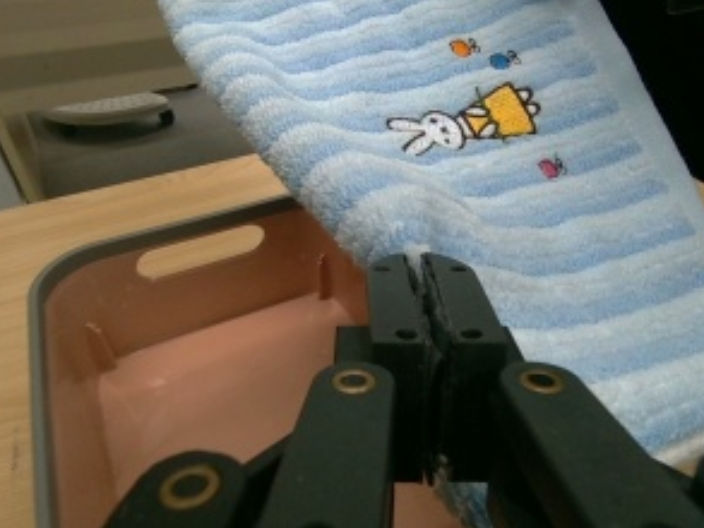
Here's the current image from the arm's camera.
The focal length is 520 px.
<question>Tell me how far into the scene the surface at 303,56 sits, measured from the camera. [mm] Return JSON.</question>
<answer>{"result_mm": 192}</answer>
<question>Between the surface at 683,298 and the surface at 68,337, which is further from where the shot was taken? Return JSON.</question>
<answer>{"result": "surface at 68,337"}</answer>
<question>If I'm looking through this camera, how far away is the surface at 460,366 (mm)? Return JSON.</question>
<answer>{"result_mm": 79}</answer>
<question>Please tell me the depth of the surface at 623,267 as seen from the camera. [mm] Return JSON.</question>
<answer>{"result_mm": 175}</answer>
